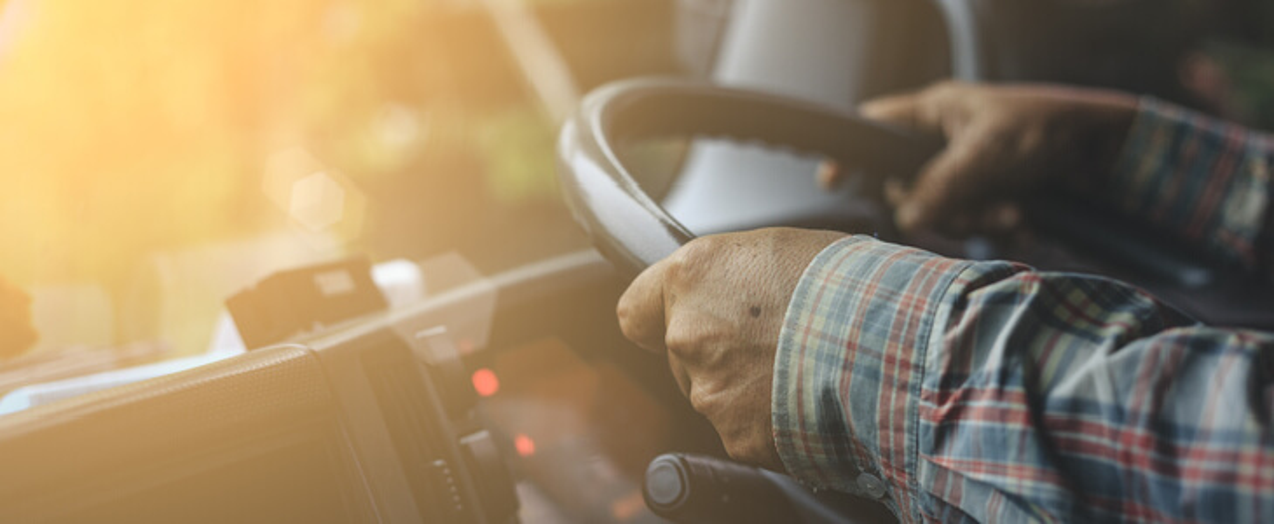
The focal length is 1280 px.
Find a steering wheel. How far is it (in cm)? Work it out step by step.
Pixel: (707, 117)
Endpoints: (561, 173), (938, 145)
Size in the image = √((938 − 561)² + (173 − 145)²) = 378 px
Real size ≈ 22.0 cm
Distance from the camera = focal length × real size ÷ size in the image = 1280 × 22.0 ÷ 378 = 74.5 cm
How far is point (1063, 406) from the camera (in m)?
0.533
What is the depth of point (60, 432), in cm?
52.5
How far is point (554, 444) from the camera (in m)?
0.670
